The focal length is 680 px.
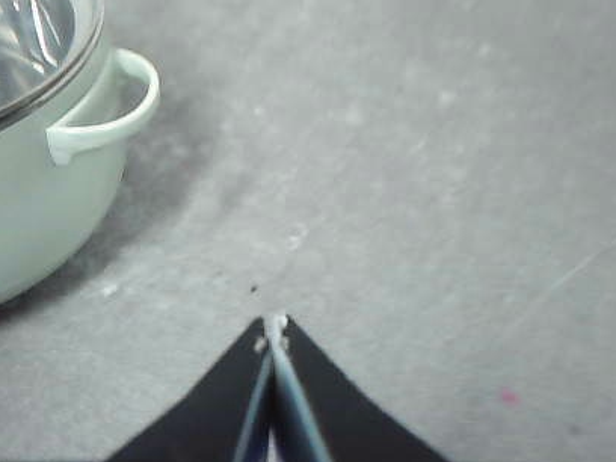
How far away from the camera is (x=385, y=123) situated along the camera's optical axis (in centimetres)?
53.3

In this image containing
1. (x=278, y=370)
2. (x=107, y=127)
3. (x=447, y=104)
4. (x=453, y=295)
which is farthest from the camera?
(x=447, y=104)

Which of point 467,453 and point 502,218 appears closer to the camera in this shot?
point 467,453

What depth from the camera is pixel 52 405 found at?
352 millimetres

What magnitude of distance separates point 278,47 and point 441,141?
16.4 cm

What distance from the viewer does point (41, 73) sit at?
42.3cm

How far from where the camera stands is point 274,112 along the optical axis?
524 millimetres

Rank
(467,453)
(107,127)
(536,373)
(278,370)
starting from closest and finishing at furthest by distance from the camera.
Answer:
1. (278,370)
2. (107,127)
3. (467,453)
4. (536,373)

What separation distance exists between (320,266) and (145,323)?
115 millimetres

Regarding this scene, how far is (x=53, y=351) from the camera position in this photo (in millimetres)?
372

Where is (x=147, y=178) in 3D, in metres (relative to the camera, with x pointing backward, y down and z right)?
(-0.462, -0.036, -0.111)

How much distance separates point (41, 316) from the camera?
1.258ft

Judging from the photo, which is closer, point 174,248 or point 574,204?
point 174,248

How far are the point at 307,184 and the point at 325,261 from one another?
0.068 m

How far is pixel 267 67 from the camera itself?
560mm

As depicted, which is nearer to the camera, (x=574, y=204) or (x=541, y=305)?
(x=541, y=305)

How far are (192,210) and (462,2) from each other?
1.230 feet

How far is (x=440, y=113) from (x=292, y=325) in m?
0.443

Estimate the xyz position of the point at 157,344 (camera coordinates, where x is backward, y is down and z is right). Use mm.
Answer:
(-383, 64, -85)

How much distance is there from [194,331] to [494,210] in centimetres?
22.9

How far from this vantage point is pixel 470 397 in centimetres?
38.9

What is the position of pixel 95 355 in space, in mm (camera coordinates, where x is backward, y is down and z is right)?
(-373, 69, -117)

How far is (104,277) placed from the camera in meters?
0.407
